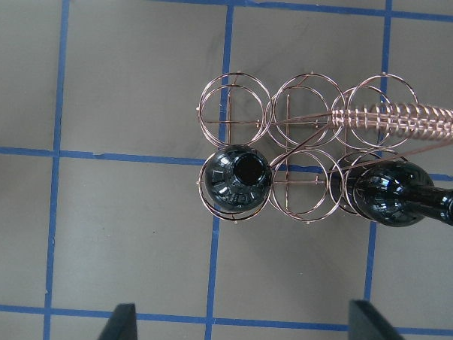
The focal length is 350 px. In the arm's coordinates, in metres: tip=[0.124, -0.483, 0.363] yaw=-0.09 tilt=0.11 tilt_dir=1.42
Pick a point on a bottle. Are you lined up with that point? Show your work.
Bottle: at (238, 174)
Going straight down, the gripper lands at: (221, 224)
Offset right in the picture ≈ 0.007 m
Offset up in the picture ≈ 0.065 m
Picture right, in the arm's axes = (cos(yaw), sin(yaw)) = (cos(-0.09), sin(-0.09)) = (0.996, -0.090)
Picture up, in the arm's axes = (-sin(yaw), cos(yaw)) = (0.090, 0.996)
Move = offset right × picture right + offset up × picture up = 0.007 × (0.996, -0.090) + 0.065 × (0.090, 0.996) = (0.013, 0.064) m
Target = tip + move = (0.124, -0.483) + (0.013, 0.064) = (0.137, -0.419) m
Length of the move = √(0.013² + 0.064²) = 0.065 m
Lined up (within 0.02 m)? 0.065 ≥ 0.02, so no
